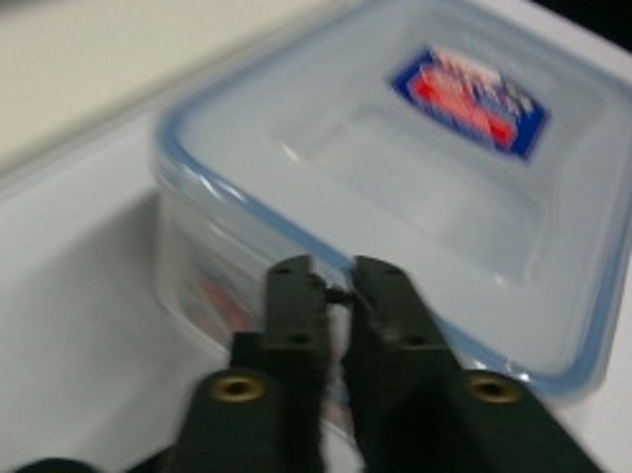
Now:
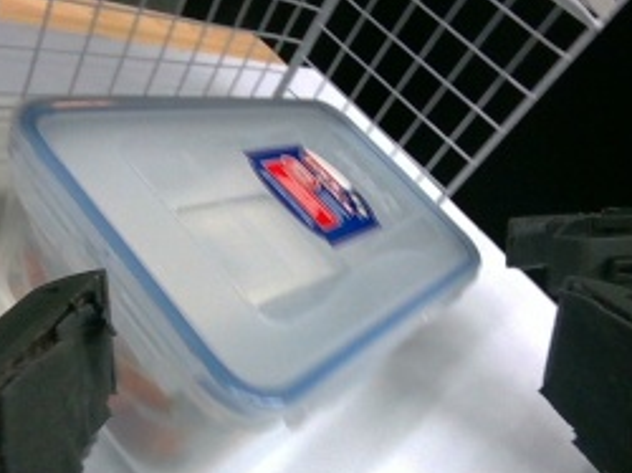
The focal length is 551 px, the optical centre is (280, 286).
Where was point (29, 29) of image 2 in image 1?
out of view
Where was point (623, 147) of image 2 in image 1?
out of view
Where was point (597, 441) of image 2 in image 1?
on the gripper
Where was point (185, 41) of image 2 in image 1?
out of view
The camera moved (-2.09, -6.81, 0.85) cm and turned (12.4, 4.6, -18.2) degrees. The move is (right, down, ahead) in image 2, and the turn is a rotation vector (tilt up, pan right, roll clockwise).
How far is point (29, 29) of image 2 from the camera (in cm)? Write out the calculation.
In image 1: out of view, so can't triangulate
Depth ≈ 33.1 cm
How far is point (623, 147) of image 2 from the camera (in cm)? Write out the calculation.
In image 1: out of view, so can't triangulate
Depth ≈ 81.7 cm
